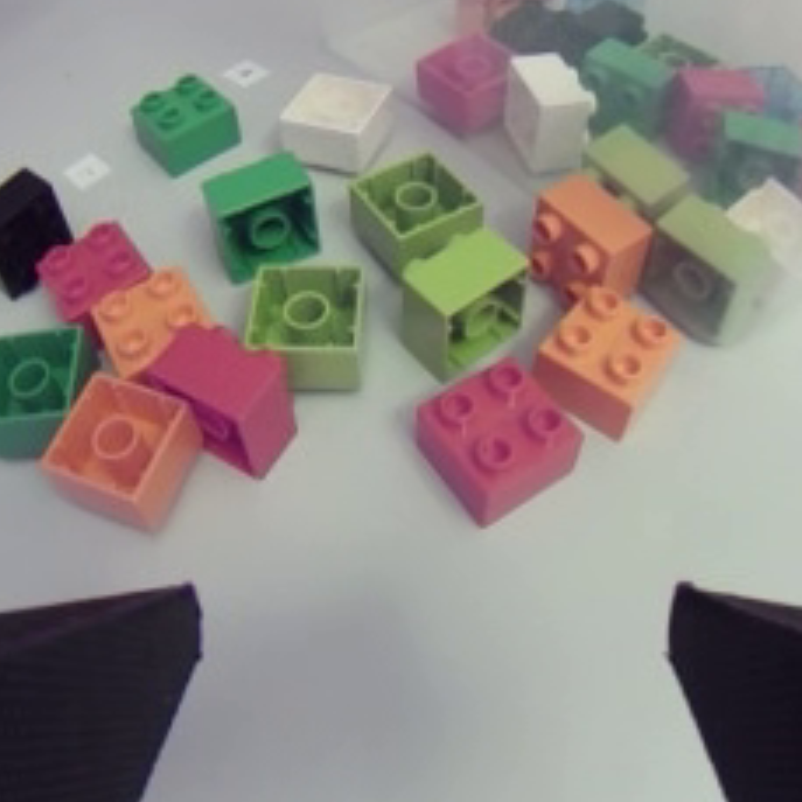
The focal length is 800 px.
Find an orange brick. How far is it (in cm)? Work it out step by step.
Pixel: (604, 355)
Opposite edges: (558, 328), (652, 390)
Span in the image = √((652 - 558)² + (390 - 328)²) = 113 px
Physical span ≈ 3.1 cm
Depth = focal length · physical span / span in the image = 800 · 3.1 / 113 = 21.9 cm
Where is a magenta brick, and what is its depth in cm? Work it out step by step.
Pixel: (495, 436)
Opposite edges: (456, 384), (538, 488)
Span in the image = √((538 - 456)² + (488 - 384)²) = 132 px
Physical span ≈ 3.4 cm
Depth = focal length · physical span / span in the image = 800 · 3.4 / 132 = 20.6 cm
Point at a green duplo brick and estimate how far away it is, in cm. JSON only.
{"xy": [36, 372], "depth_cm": 21.2}
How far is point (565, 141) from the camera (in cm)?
24.0
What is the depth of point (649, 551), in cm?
20.6
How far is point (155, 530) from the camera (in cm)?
20.4
